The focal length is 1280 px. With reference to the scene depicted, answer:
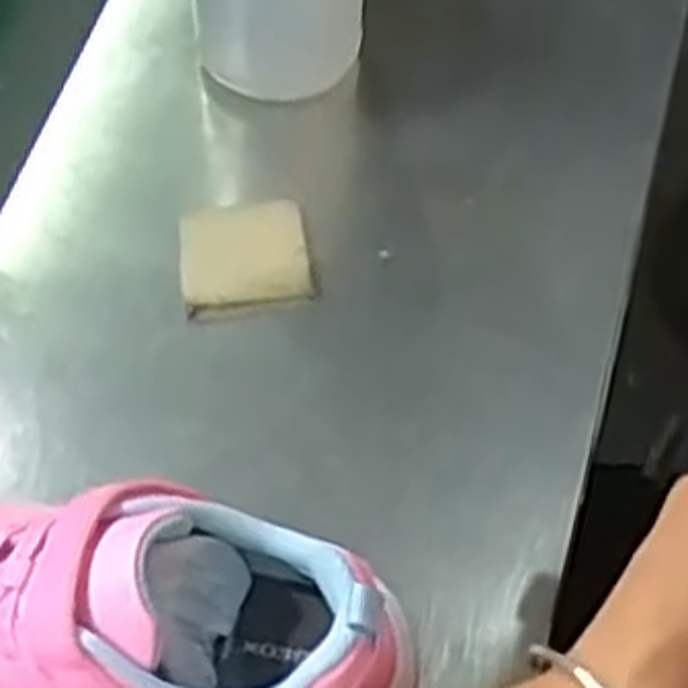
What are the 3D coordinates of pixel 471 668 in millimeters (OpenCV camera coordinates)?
(48, 121, 472)

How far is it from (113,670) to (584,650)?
0.135 meters

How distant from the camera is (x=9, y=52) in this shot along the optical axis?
2.077 feet

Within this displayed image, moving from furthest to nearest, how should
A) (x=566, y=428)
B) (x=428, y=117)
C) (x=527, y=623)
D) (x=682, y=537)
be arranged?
1. (x=428, y=117)
2. (x=566, y=428)
3. (x=527, y=623)
4. (x=682, y=537)

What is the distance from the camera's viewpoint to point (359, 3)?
22.80 inches

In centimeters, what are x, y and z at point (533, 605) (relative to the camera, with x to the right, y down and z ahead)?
(7.1, 9.8, 48.0)

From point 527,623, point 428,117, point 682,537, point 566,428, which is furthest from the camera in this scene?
point 428,117

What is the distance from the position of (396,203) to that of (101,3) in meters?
0.186

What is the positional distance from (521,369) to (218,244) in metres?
0.138

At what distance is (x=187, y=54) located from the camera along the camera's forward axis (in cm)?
60.1

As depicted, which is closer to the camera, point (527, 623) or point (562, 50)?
point (527, 623)

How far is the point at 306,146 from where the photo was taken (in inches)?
22.67

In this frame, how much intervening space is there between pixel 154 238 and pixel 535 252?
167 mm

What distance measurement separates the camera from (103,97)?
0.588m

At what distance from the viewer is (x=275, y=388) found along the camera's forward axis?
53.0cm

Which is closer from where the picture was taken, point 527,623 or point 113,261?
point 527,623

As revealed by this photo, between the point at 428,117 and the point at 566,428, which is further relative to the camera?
the point at 428,117

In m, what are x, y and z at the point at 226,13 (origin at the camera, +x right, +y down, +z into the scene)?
(-0.050, -0.140, 0.547)

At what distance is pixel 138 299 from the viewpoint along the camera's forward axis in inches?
21.17

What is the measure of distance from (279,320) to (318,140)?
94mm

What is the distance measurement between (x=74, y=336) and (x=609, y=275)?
0.229 metres

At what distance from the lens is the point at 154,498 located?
0.386 metres

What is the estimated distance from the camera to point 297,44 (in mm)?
560
